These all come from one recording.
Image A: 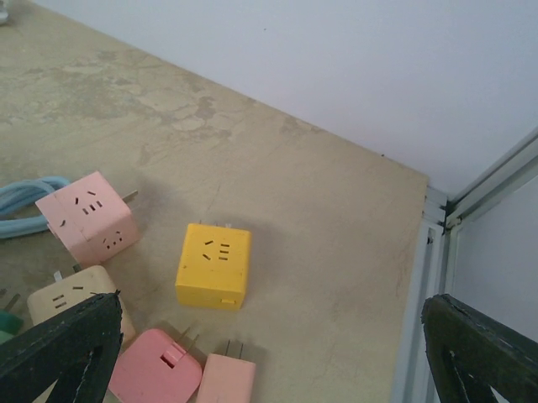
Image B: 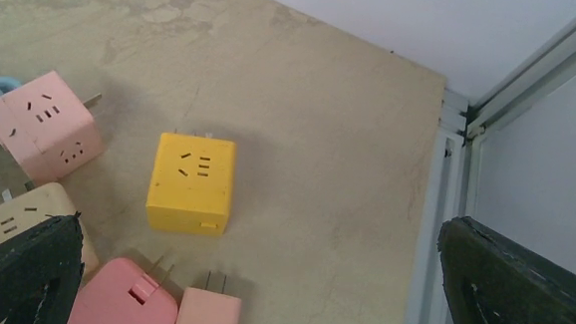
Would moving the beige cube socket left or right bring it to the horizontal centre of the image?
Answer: right
